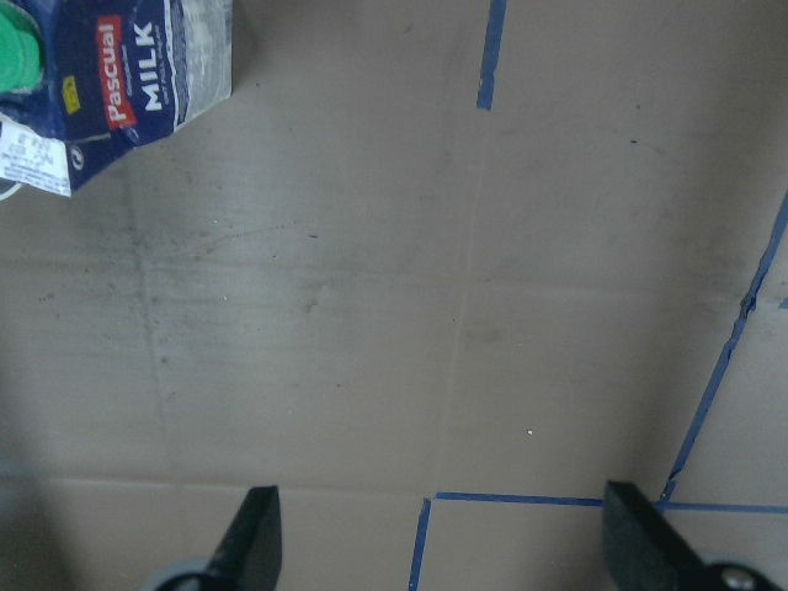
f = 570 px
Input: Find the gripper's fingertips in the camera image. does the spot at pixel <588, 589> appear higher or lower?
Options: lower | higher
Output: lower
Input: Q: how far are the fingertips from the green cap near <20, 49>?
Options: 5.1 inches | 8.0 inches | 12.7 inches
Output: 8.0 inches
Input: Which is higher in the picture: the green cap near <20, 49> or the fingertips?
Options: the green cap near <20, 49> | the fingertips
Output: the green cap near <20, 49>
